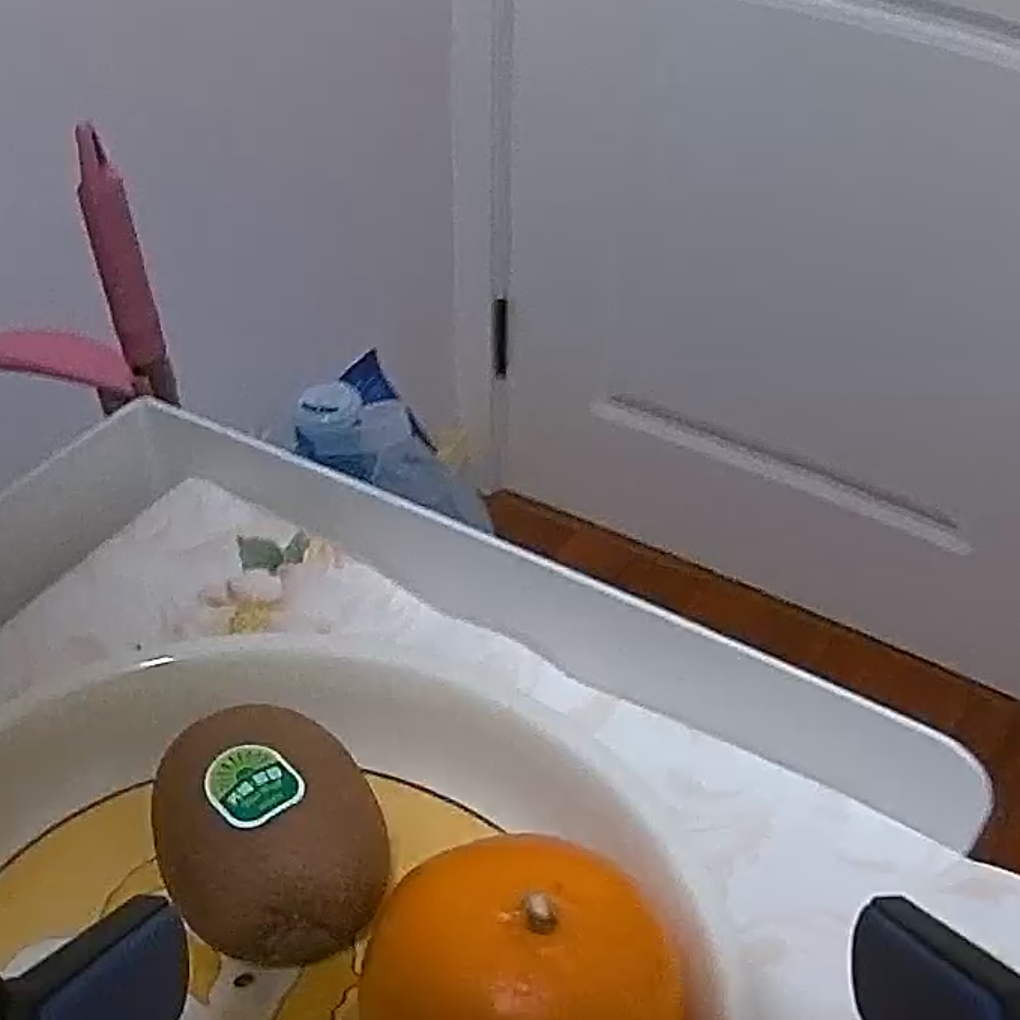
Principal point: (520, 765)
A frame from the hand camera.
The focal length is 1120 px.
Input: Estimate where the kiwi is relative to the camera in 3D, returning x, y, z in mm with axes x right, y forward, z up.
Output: -49, 219, -35
